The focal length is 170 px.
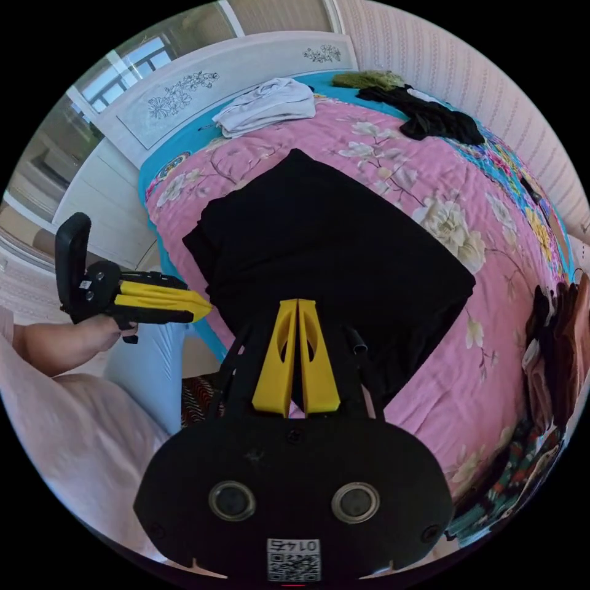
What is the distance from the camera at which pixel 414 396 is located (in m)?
0.162

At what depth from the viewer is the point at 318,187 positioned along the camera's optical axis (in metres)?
0.237

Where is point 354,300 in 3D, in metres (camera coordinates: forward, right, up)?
(0.194, 0.068, 0.002)

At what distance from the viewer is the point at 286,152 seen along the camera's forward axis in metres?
0.277

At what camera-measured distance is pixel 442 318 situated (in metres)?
0.169

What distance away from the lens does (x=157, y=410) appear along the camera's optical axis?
0.201 m

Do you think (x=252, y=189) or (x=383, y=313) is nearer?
(x=383, y=313)

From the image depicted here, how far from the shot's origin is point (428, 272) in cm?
18.1

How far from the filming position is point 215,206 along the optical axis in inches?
9.59

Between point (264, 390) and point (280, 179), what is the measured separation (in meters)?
0.303

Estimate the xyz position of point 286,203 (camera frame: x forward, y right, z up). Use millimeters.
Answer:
(236, -15, 150)

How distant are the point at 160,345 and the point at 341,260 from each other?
34.6cm

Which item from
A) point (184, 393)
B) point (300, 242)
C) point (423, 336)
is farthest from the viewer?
point (184, 393)

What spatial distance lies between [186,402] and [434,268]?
50.0 cm

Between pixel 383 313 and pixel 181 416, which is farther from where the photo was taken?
pixel 181 416

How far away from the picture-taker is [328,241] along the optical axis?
0.707ft

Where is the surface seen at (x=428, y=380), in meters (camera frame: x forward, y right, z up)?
(0.162, 0.164, -0.096)

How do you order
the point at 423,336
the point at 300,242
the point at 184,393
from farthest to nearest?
1. the point at 184,393
2. the point at 300,242
3. the point at 423,336

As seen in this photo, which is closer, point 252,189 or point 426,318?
point 426,318

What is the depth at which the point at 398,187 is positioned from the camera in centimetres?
23.3

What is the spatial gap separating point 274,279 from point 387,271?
14.3 cm

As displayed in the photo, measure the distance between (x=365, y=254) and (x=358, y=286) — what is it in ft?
0.145

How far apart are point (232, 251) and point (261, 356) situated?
0.197m
